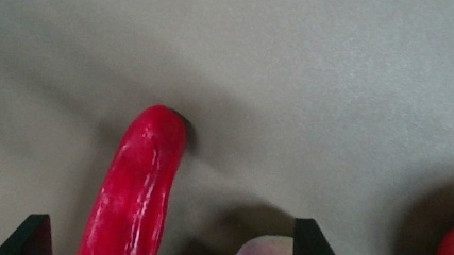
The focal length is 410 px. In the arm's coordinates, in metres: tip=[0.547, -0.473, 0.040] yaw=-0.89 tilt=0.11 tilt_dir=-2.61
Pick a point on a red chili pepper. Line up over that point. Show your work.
Red chili pepper: at (127, 226)
Going straight down, the gripper lands at: (180, 191)
Offset right in the image ≈ -0.020 m
Offset up in the image ≈ 0.001 m
Image right, in the arm's axes = (cos(yaw), sin(yaw)) = (cos(-0.89), sin(-0.89)) = (0.629, -0.777)
Image up, in the arm's axes = (-sin(yaw), cos(yaw)) = (0.777, 0.629)
Move = offset right * image right + offset up * image up = -0.020 * (0.629, -0.777) + 0.001 * (0.777, 0.629) = (-0.012, 0.016) m
New position = tip + move = (0.547, -0.473) + (-0.012, 0.016) = (0.535, -0.457) m
Distance to move = sqrt((-0.012)^2 + 0.016^2) = 0.02000 m
Lined up already (within 0.02 m)? 0.02000 >= 0.02, so no
